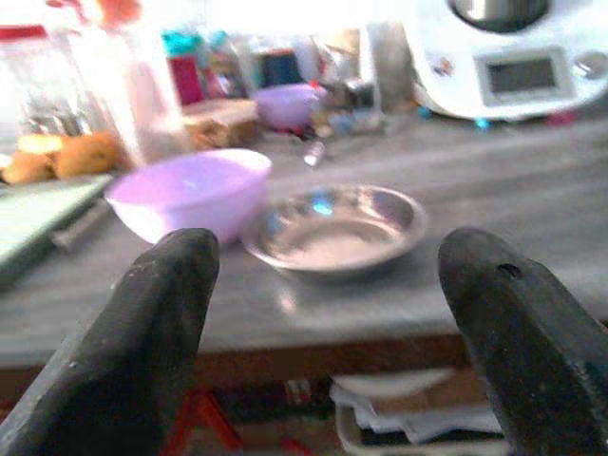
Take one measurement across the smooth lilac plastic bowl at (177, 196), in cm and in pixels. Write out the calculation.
Actual span ~ 13.8 cm
Opposite edges: (105, 196), (265, 196)
Span in the image = 265 - 105 = 160 px
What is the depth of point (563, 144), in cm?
47.4
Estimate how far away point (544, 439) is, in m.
0.063
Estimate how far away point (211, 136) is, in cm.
60.8
